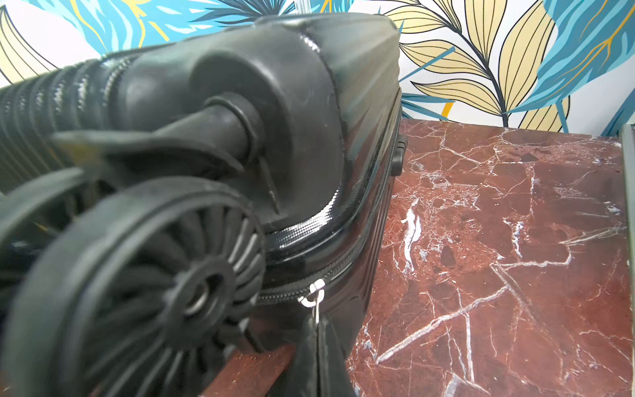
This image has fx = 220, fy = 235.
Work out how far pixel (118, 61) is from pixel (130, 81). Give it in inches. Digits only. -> 0.6
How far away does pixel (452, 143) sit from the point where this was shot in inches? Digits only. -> 17.7
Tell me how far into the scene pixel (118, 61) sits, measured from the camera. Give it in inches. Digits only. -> 3.7
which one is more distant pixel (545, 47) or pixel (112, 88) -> pixel (545, 47)
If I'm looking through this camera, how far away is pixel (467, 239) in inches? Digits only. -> 10.4
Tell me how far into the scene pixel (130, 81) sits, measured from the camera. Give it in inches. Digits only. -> 3.6
